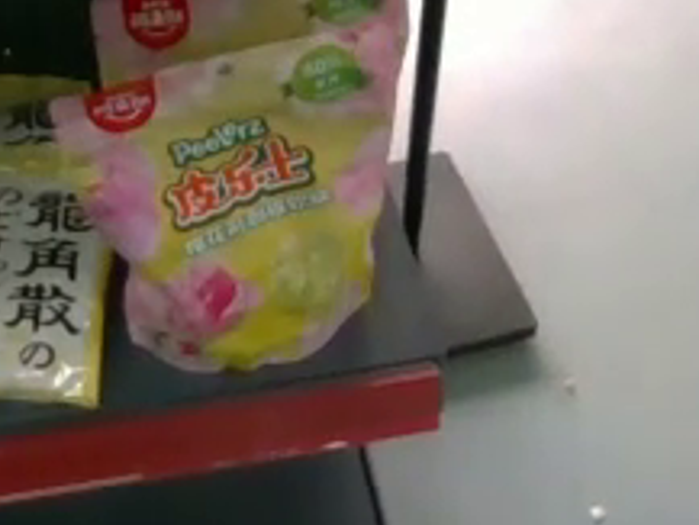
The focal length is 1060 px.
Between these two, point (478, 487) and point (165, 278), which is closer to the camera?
point (165, 278)

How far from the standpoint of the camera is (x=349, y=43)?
516 mm

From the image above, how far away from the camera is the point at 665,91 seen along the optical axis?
152.7cm

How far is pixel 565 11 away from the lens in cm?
161.3

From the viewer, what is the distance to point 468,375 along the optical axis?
1231mm

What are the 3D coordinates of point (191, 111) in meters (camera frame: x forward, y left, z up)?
(0.514, 0.077, 0.074)

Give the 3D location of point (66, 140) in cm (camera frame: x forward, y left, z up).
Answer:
(50.2, 13.7, 5.9)

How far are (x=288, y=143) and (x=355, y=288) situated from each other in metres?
0.132

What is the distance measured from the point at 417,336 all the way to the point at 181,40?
23.6 cm

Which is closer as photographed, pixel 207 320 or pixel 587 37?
pixel 207 320

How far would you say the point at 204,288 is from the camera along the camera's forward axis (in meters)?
0.576

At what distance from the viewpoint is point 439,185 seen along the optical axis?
4.481ft

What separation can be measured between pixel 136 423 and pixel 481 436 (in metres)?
0.634

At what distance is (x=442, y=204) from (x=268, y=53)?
86.8 centimetres

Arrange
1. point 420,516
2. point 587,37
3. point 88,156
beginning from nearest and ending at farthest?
point 88,156 < point 420,516 < point 587,37

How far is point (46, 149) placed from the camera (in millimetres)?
703

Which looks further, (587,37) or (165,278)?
(587,37)

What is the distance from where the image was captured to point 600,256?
1348 millimetres

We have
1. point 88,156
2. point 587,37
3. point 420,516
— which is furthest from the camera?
point 587,37

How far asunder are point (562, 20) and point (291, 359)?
110.5cm

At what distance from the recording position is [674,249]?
4.463 feet

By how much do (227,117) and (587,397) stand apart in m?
0.807

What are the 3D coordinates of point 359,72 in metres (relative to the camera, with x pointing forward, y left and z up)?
(0.525, -0.005, 0.095)
